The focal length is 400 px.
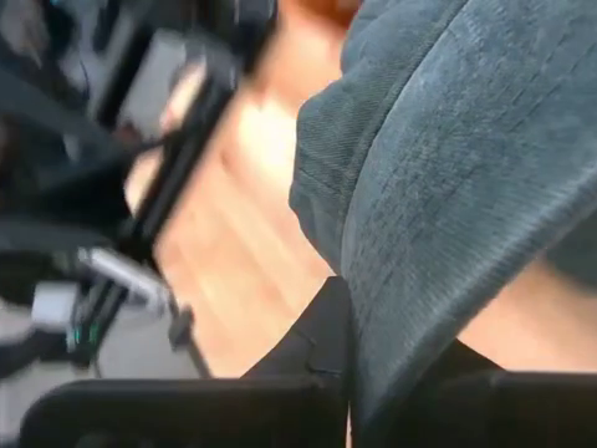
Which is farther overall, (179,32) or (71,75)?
(179,32)

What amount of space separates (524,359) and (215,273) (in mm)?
378

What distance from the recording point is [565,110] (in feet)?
0.205

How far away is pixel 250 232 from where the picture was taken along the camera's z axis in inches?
19.93

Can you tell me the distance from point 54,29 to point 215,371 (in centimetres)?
40.3

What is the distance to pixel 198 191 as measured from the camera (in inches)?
23.89

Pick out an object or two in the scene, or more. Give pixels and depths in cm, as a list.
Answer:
- hat [518, 138]: 6.7 cm

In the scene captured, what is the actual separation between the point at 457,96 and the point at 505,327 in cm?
25.8

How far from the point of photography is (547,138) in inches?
2.48

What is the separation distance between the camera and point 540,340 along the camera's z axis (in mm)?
269

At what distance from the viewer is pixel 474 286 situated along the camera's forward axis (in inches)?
2.44

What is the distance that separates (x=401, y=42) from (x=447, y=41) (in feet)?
0.075

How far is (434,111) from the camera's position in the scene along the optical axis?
8.4 centimetres

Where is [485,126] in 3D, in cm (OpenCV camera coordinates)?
(3.5, -1.8, 7.3)

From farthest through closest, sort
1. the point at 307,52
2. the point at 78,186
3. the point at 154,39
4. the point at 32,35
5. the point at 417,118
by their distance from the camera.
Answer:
the point at 154,39, the point at 78,186, the point at 307,52, the point at 32,35, the point at 417,118

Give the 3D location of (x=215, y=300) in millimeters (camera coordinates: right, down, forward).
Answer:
(-107, 100, 528)

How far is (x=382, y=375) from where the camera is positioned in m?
0.070

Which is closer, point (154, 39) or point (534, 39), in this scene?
point (534, 39)
